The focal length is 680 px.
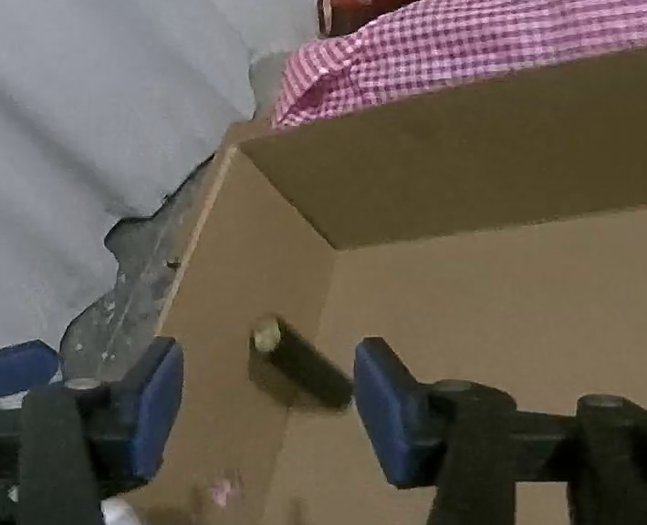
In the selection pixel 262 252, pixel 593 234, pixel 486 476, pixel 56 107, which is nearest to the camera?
pixel 486 476

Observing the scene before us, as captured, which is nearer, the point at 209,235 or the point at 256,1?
the point at 209,235

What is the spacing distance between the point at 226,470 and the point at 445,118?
0.223m

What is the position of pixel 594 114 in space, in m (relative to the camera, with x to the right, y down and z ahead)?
(0.130, -0.068, 0.302)

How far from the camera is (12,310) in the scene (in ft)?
4.085

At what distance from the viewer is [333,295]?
1.472 ft

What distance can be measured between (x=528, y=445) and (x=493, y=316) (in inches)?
11.39

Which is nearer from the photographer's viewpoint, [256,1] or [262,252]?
[262,252]

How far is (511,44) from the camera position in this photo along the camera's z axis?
1.533ft

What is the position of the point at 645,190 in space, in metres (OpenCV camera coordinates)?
(0.173, -0.035, 0.334)

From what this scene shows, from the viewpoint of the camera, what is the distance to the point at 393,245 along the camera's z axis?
0.441 metres

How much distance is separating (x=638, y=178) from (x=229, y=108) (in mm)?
1271

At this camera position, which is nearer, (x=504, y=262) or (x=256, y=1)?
(x=504, y=262)

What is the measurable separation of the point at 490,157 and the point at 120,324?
1108 millimetres

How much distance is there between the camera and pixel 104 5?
1.277 meters

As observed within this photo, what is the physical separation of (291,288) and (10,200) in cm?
101.4

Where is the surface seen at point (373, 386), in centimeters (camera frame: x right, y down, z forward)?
(0.9, 2.1, 11.5)

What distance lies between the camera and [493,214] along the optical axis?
390 millimetres

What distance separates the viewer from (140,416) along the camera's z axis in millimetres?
97

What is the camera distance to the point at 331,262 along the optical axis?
46.1 centimetres

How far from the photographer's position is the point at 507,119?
0.323m

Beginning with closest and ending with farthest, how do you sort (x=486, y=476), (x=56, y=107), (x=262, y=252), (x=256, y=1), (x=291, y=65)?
(x=486, y=476) → (x=262, y=252) → (x=291, y=65) → (x=56, y=107) → (x=256, y=1)

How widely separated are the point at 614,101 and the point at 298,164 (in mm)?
185
